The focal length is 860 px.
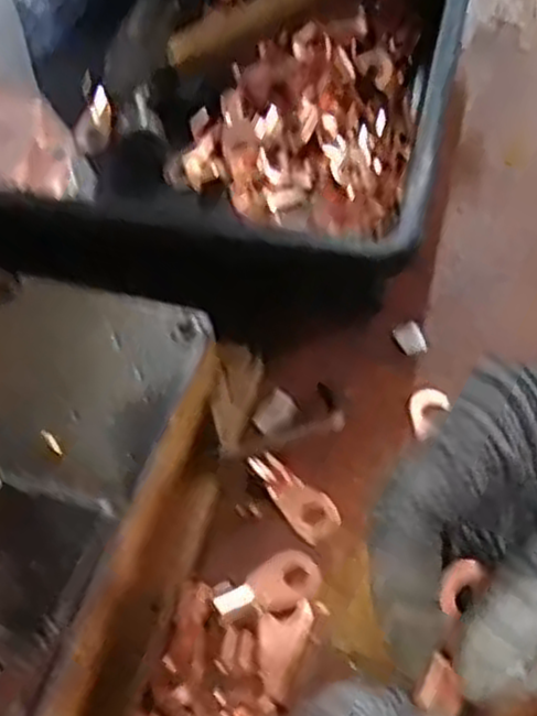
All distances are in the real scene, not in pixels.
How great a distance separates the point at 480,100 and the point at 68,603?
35.3 centimetres

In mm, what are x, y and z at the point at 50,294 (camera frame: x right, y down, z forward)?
(-78, -23, 311)

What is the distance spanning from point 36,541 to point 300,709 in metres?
0.12

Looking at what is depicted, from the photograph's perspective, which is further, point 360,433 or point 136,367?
point 360,433

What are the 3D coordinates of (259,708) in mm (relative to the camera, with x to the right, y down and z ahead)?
(-3, 122, 291)

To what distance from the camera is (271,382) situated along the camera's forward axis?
1.219 ft

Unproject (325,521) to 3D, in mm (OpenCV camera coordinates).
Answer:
(23, 65, 338)

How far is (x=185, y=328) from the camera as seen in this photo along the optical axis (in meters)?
0.29

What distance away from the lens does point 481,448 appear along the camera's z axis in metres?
0.23

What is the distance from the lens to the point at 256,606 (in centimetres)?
31.6

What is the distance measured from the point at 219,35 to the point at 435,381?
0.713ft

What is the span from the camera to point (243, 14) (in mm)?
448

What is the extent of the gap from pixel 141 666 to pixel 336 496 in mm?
100

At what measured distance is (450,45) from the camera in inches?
15.75

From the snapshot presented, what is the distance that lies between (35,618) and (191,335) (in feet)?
0.35

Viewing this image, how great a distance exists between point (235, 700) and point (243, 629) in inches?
1.09

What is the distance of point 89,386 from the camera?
280 mm

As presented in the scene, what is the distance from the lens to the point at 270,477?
1.136ft

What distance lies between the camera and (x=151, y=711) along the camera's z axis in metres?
0.30

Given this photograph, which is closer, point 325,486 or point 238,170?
point 325,486

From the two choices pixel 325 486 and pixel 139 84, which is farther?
pixel 139 84

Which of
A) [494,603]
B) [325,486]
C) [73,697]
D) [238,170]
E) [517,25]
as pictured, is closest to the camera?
[494,603]

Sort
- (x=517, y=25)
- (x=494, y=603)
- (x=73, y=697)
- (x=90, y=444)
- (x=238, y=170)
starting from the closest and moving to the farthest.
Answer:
(x=494, y=603)
(x=73, y=697)
(x=90, y=444)
(x=238, y=170)
(x=517, y=25)
